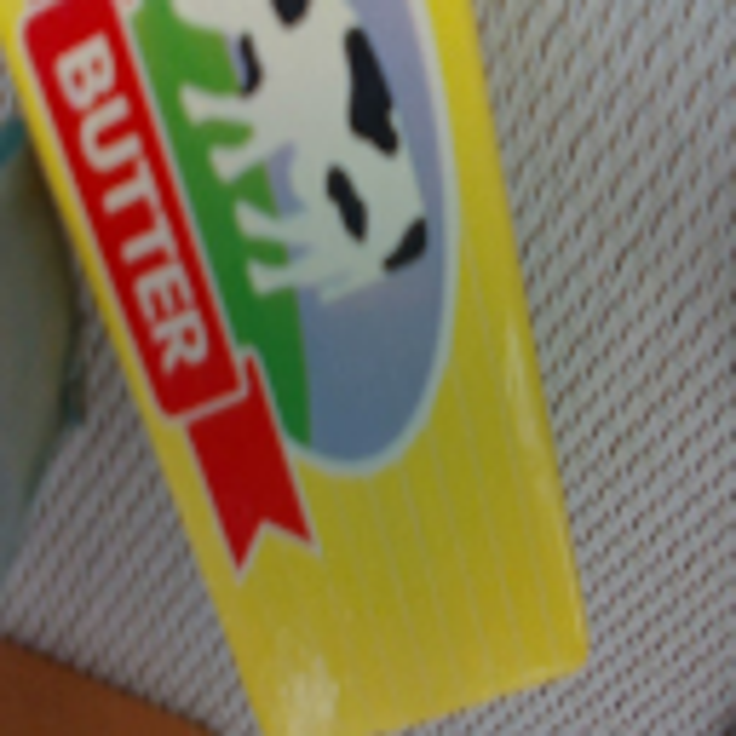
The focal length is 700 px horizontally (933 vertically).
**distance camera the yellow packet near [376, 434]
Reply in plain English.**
From the lens, the yellow packet near [376, 434] is about 64 mm away.

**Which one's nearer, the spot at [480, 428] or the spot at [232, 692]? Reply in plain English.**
In the comparison between the spot at [480, 428] and the spot at [232, 692], the closer to the camera is the spot at [480, 428].

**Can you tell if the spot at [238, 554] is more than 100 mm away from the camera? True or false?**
false

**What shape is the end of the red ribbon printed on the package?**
It ends in a V-shaped notch, like a swallowtail.

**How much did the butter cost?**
The photo doesn't show a price, so I can't tell what it cost.

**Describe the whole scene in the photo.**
A yellow butter box with a black and white cow and a red ribbon banner lies at an angle on a grey woven-textured surface. Part of a blurry greenish-grey object shows at the left edge, and a brown-orange surface is visible in the bottom left corner.

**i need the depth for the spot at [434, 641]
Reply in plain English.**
The spot at [434, 641] lies at roughly 71 mm from the camera.

